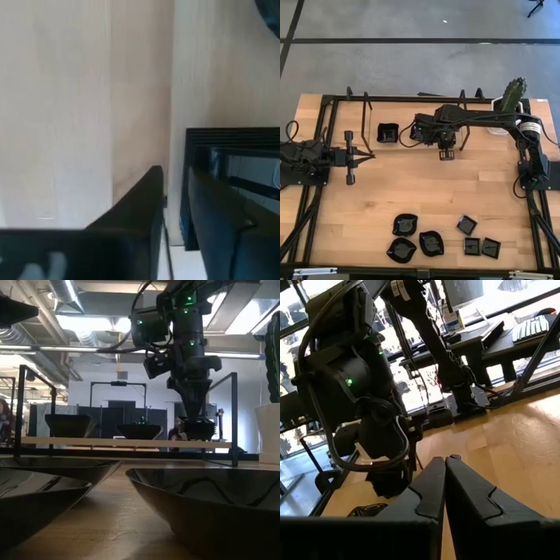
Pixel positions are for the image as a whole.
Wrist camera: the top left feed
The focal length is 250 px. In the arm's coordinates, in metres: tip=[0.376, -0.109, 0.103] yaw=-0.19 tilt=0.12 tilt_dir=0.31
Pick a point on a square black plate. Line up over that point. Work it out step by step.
Square black plate: at (274, 186)
Where the gripper would land: (149, 126)
Offset right in the image ≈ 0.052 m
Offset up in the image ≈ -0.009 m
Image right, in the arm's axes = (cos(yaw), sin(yaw)) = (cos(-0.19), sin(-0.19)) = (0.982, -0.189)
Image up, in the arm's axes = (-sin(yaw), cos(yaw)) = (0.189, 0.982)
Move = offset right * image right + offset up * image up = 0.052 * (0.982, -0.189) + (-0.009) * (0.189, 0.982) = (0.049, -0.019) m
Target = tip + move = (0.376, -0.109) + (0.049, -0.019) = (0.425, -0.128) m
Distance to move = sqrt(0.049^2 + (-0.019)^2) = 0.053 m
Lined up before the move (within 0.02 m)? 0.053 >= 0.02, so no
